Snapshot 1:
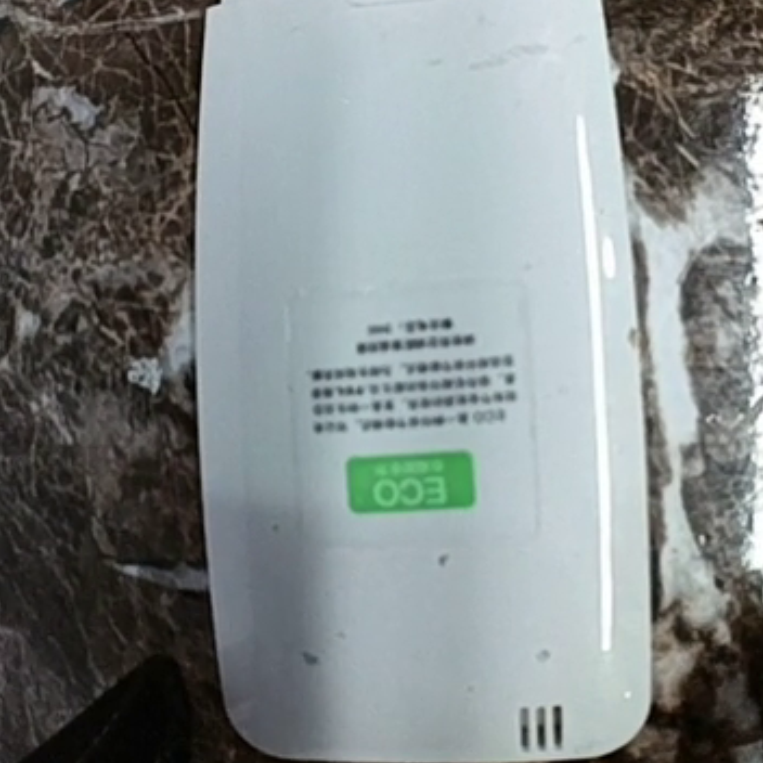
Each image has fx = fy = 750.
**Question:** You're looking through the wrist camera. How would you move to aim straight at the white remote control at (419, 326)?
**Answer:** Left by 0.8 cm; up by 5.0 cm.

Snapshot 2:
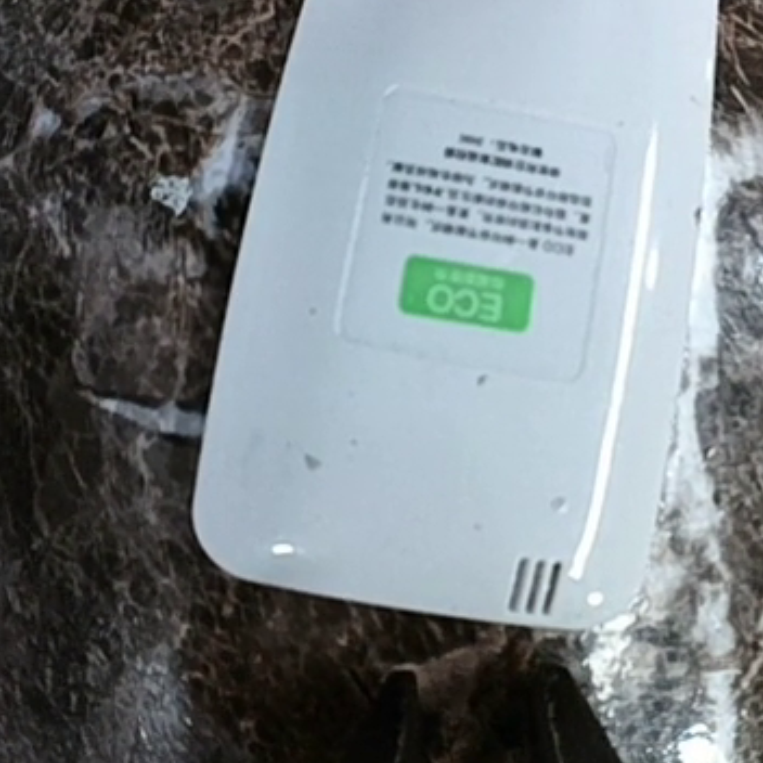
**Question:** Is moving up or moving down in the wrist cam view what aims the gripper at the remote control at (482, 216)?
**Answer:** Up.

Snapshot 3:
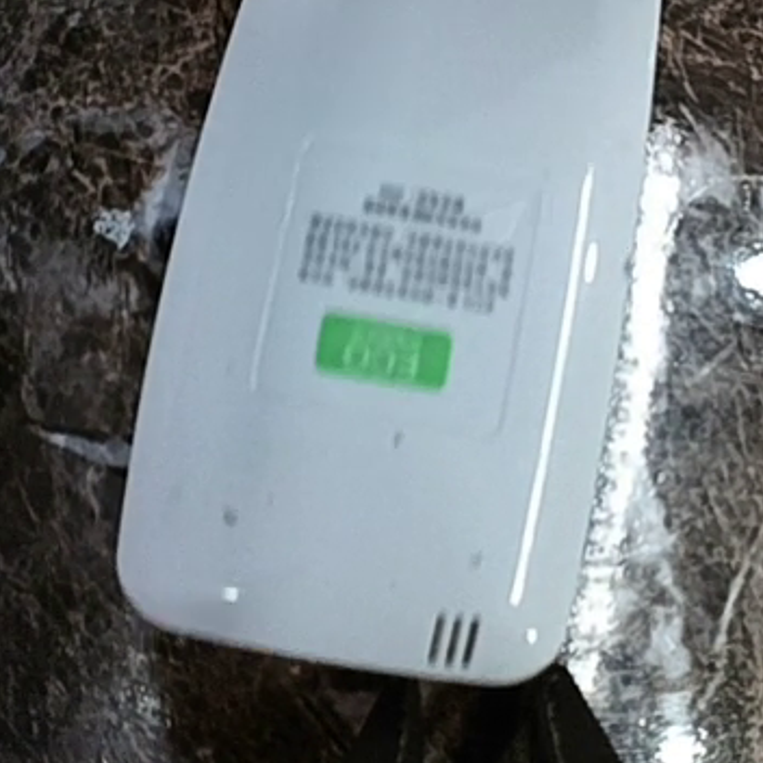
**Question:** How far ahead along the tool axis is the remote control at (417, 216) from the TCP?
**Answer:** 1.8 cm.

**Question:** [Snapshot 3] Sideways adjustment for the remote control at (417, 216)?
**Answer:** Left by 0.8 cm.

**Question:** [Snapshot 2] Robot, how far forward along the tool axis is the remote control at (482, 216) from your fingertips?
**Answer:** 1.9 cm.

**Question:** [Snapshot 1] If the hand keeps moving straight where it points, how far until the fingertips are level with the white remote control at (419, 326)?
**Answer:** 1.5 cm.

